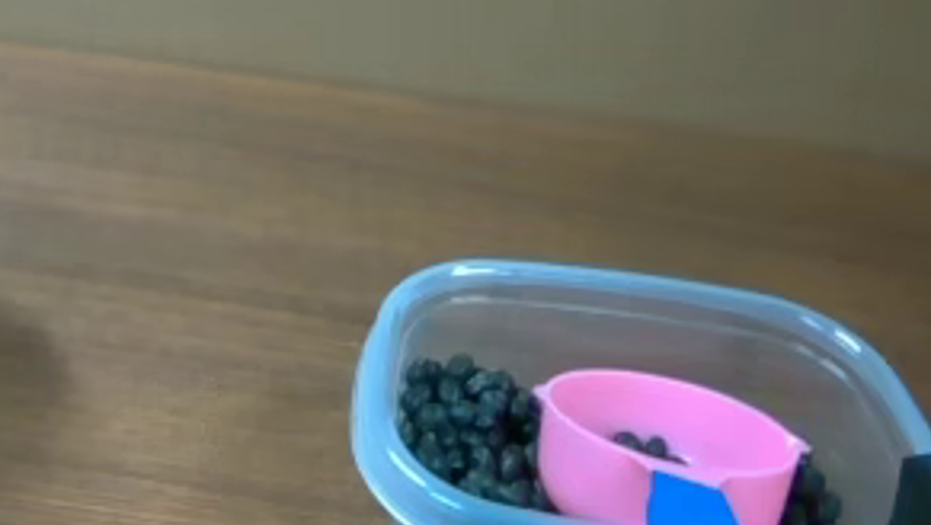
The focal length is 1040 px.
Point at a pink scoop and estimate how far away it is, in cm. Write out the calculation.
Position in the image: (587, 478)
Endpoints: (541, 434), (791, 476)
Size in the image = sqrt((791 - 541)^2 + (476 - 434)^2) = 254 px
True size ≈ 6.7 cm
Depth = focal length * true size / size in the image = 1040 * 6.7 / 254 = 27.4 cm
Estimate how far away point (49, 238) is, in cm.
45.1
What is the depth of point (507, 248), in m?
0.49
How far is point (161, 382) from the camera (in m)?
0.38
